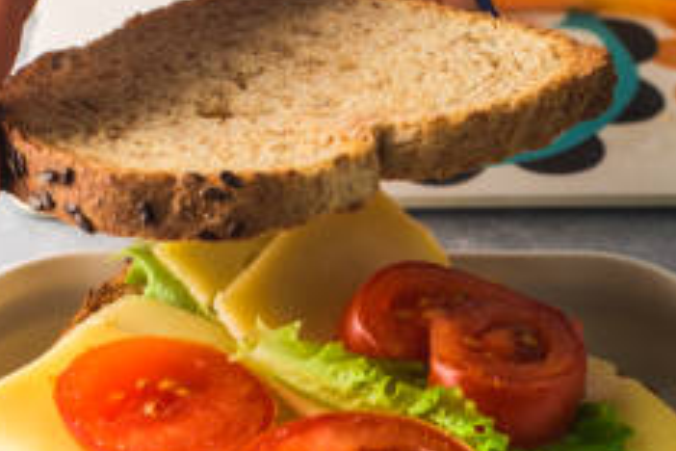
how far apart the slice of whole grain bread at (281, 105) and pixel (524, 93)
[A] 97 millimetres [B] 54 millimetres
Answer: [B]
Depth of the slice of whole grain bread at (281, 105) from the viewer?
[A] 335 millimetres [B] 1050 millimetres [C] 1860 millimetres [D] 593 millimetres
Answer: [D]
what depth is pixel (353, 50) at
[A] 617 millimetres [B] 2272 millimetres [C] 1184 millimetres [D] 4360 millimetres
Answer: [A]
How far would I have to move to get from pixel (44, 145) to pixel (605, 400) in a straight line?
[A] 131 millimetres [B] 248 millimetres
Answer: [A]
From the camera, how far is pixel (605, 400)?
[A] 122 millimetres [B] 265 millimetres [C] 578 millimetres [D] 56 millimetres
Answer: [C]
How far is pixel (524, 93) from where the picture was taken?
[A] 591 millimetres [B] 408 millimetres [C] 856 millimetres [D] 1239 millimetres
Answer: [A]
